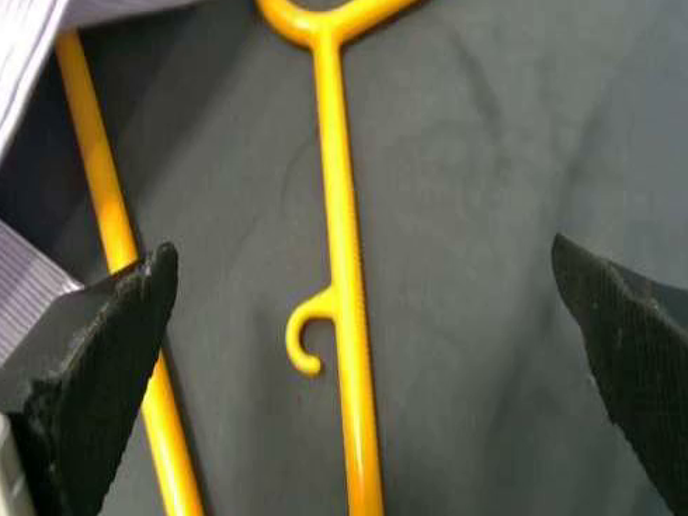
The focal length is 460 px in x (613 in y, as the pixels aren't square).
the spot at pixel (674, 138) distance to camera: 7 inches
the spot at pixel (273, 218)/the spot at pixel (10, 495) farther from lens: the spot at pixel (273, 218)
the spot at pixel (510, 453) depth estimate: 6 inches
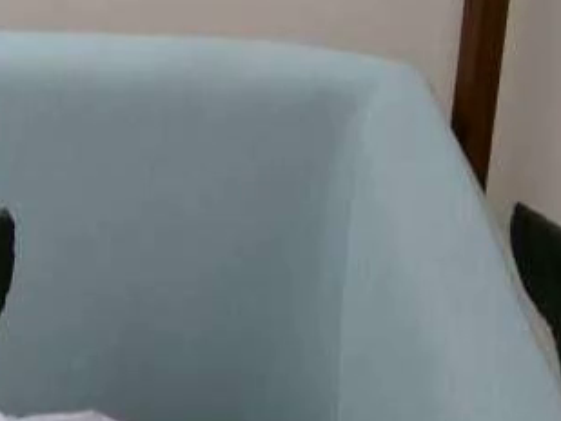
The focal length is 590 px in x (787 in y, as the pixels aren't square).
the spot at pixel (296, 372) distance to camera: 26 inches
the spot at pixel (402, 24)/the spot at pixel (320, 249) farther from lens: the spot at pixel (402, 24)
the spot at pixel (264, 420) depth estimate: 27 inches
